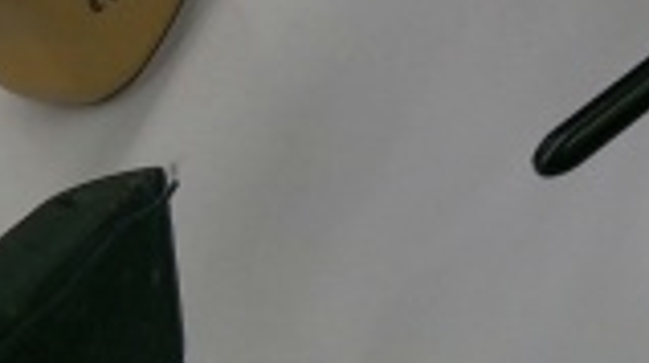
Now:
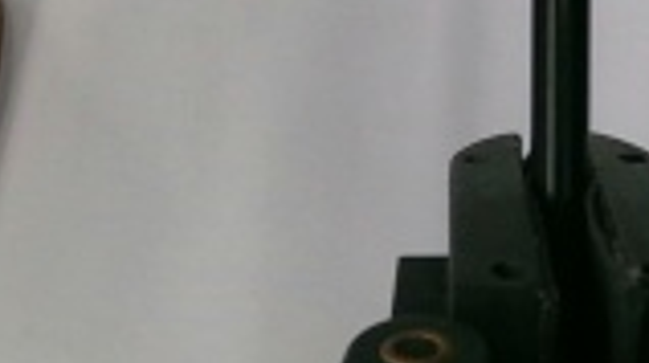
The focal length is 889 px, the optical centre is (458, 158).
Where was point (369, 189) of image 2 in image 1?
[520, 224]
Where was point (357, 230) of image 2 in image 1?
[499, 254]
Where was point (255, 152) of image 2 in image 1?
[418, 161]
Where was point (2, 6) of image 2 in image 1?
out of view
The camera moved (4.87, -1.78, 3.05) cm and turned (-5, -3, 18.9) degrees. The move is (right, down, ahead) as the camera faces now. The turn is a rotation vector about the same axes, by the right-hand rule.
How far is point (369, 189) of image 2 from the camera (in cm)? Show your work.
Same point in image 1: (520, 224)
Lens distortion: small
Corrected for the turn = (520, 224) rotated by (5, 3, -18.9) degrees = (571, 116)
Disparity in x = 571 − 369 = 202 px
Pixels from centre = 571 − 458 = 113 px
Depth = (focal length × move right − pixels from centre × move ahead) ÷ disparity = (889 × 4.87 − 113 × 3.05) ÷ 202 = (4329.43 − 344.65) ÷ 202 = 3984.78 ÷ 202 = 19.7 cm
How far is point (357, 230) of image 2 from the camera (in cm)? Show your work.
Same point in image 1: (499, 254)
Lens distortion: small
Corrected for the turn = (499, 254) rotated by (5, 3, -18.9) degrees = (561, 152)
Disparity in x = 561 − 357 = 204 px
Pixels from centre = 561 − 458 = 103 px
Depth = (focal length × move right − pixels from centre × move ahead) ÷ disparity = (889 × 4.87 − 103 × 3.05) ÷ 204 = (4329.43 − 314.15) ÷ 204 = 4015.28 ÷ 204 = 19.7 cm
